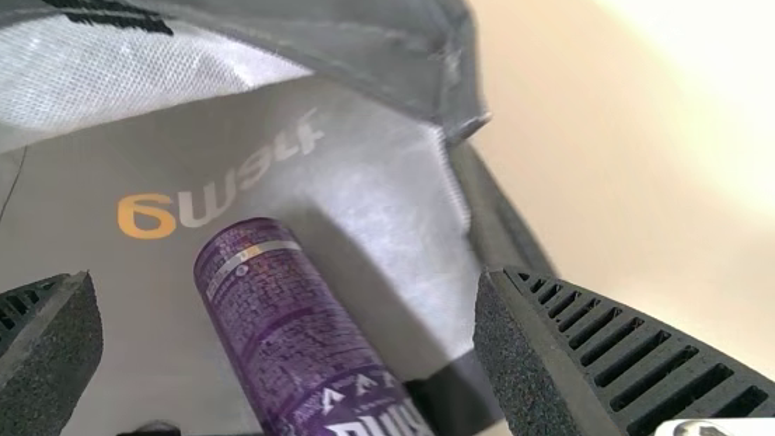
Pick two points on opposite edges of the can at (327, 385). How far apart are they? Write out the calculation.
Physical size ≈ 5.9 cm
Endpoints: (263, 428), (376, 353)
Size in the image = √((376 - 263)² + (428 - 353)²) = 136 px
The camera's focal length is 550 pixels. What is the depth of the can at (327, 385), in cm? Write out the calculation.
Distance from the camera = focal length × physical size / size in the image = 550 × 5.9 / 136 = 23.9 cm
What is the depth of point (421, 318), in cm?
29.5
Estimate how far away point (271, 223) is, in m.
0.30
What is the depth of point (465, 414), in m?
0.26
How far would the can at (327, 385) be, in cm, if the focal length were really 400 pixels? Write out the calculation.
Distance from the camera = focal length × physical size / size in the image = 400 × 5.9 / 136 = 17.4 cm
